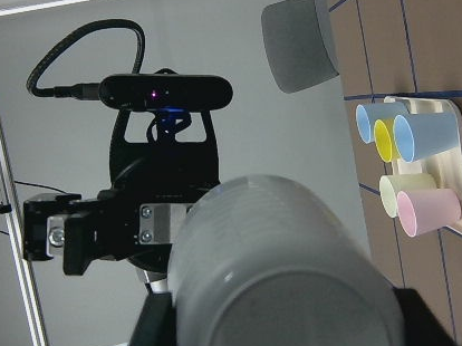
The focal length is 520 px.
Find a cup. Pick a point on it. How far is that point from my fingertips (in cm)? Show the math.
Where the fingertips would meet: at (281, 315), depth ≈ 16.0 cm
Cup: at (425, 211), depth ≈ 82.5 cm
Forward = object depth - fingertip depth = 82.5 - 16.0 = 66.5 cm
Right of the fingertips ≈ 27.8 cm
Down from the fingertips ≈ 7.4 cm
Straight-line distance = √(forward² + right² + down²) = √(66.5² + 27.8² + 7.4²) = 72.5 cm
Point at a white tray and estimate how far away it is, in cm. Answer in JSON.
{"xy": [448, 166], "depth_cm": 85.9}
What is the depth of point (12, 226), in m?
1.324
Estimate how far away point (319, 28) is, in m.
2.034
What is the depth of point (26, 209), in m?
0.245
